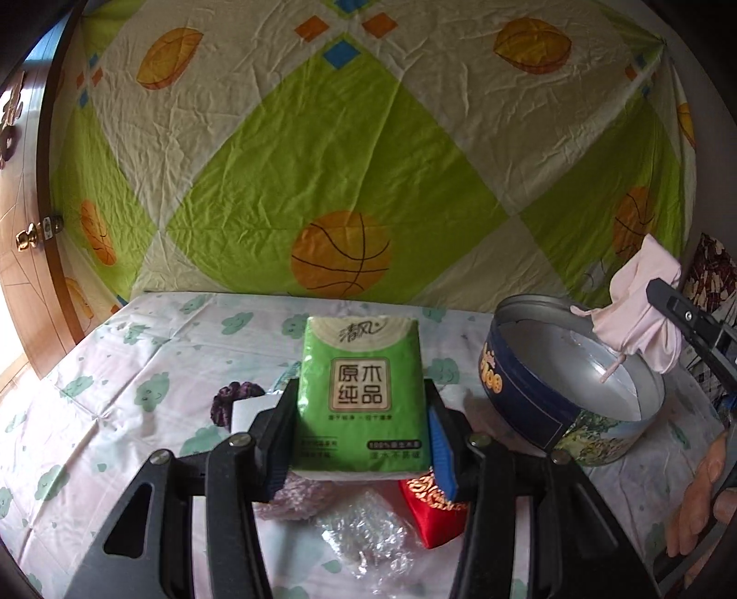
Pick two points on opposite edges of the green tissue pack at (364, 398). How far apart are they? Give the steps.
Real size ~ 4.7 cm
Edges: (298, 398), (424, 398)
Size in pixels = 424 - 298 = 126 px
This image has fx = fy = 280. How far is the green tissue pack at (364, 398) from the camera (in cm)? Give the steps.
Distance = focal length * real size / size in pixels = 280 * 4.7 / 126 = 10.4 cm
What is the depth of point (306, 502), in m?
0.158
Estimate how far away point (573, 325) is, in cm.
37.4
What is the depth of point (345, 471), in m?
0.084
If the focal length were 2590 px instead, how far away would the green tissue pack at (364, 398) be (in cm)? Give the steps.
Distance = focal length * real size / size in pixels = 2590 * 4.7 / 126 = 96.6 cm
